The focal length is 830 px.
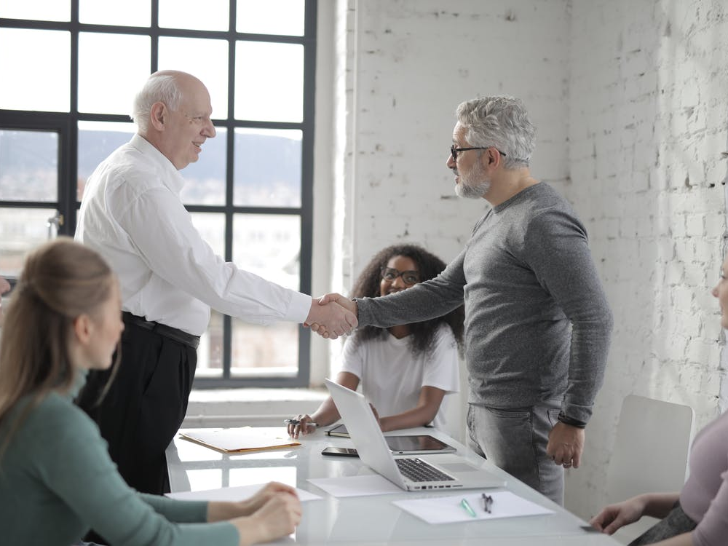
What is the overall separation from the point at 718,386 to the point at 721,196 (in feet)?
2.00

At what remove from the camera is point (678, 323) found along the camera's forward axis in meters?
2.96

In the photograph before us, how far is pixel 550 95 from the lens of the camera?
12.3 feet

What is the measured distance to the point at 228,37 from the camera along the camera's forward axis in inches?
151

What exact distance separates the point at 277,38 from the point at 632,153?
1696mm

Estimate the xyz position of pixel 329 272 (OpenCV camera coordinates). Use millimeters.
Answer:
(-163, -2, 3941)

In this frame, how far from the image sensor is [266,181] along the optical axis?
391 centimetres

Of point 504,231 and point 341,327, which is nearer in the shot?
point 504,231

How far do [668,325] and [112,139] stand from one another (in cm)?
246

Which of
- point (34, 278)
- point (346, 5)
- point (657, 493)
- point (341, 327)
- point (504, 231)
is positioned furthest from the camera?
point (346, 5)

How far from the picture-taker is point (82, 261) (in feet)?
4.11

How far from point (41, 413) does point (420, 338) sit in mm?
1873

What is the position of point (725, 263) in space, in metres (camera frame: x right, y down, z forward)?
(0.68, -0.02, 1.59)

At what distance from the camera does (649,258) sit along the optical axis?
3.15 metres

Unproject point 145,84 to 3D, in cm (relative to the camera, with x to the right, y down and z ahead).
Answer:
(-69, -59, 262)

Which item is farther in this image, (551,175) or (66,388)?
(551,175)

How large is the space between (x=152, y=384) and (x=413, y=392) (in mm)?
967

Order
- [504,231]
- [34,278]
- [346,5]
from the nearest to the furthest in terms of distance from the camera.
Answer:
[34,278]
[504,231]
[346,5]

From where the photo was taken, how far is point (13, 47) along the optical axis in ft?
12.0

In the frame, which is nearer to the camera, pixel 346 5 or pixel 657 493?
pixel 657 493

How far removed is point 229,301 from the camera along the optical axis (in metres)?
2.52

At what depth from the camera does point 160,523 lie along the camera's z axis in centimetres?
124

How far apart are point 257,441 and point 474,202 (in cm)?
182
